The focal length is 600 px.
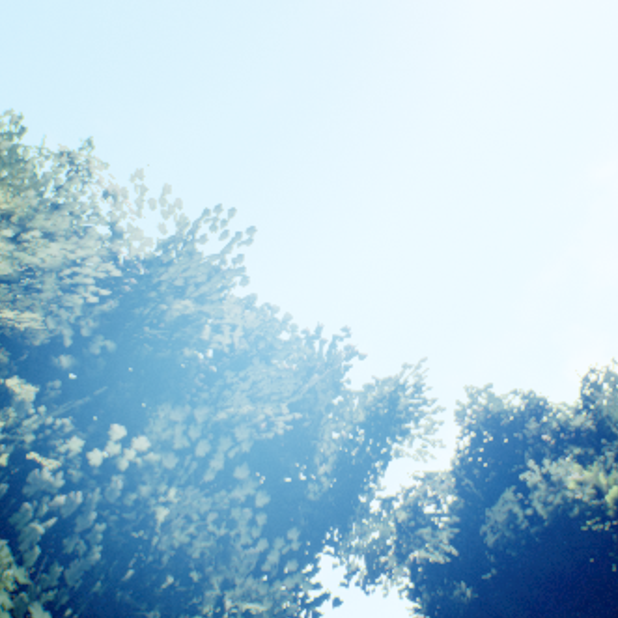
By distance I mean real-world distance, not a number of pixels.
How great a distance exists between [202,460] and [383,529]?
48.5 ft

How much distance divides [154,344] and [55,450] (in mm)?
7304

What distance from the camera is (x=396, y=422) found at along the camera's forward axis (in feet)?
111

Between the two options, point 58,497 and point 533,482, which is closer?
point 58,497

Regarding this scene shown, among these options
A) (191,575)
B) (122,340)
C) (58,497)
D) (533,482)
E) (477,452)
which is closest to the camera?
(58,497)

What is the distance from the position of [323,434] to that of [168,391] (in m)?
10.1

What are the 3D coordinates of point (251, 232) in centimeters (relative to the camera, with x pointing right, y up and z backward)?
(-263, 373, -2847)

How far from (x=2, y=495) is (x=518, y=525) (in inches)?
1508

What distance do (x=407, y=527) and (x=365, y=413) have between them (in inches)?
258

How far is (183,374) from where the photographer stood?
84.9 ft

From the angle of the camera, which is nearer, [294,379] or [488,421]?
[294,379]

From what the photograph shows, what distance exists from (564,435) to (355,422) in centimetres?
2536

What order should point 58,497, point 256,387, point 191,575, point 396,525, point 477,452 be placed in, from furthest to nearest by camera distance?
point 477,452
point 396,525
point 256,387
point 191,575
point 58,497

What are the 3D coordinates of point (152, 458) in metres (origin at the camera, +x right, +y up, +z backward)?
(-4.30, -4.11, -17.35)

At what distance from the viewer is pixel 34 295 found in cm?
1850

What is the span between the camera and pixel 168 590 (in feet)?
56.4

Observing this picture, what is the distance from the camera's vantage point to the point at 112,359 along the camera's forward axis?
24.0m

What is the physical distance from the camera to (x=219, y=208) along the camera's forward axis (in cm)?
2982

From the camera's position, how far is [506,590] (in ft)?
137

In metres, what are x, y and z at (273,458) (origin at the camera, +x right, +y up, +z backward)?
(-1.62, -7.31, -30.35)

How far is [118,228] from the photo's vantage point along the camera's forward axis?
30.4 meters

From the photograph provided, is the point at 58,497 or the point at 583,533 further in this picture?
the point at 583,533

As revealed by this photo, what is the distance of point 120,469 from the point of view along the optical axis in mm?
18885
